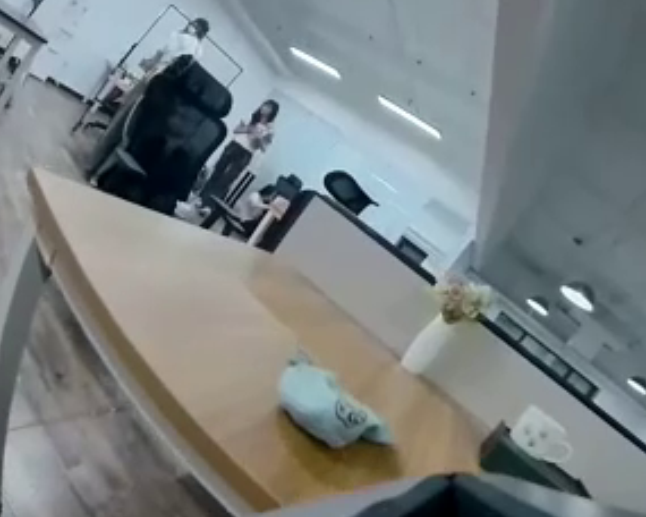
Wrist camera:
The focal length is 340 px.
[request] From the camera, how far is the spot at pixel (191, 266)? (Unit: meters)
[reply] About 0.60 m
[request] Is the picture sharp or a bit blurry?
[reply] A bit blurry
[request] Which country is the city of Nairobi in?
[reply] Kenya
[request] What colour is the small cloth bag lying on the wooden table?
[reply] The small cloth bag is pale blue-green.
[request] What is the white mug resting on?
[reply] The white mug is resting on a dark box-like object.
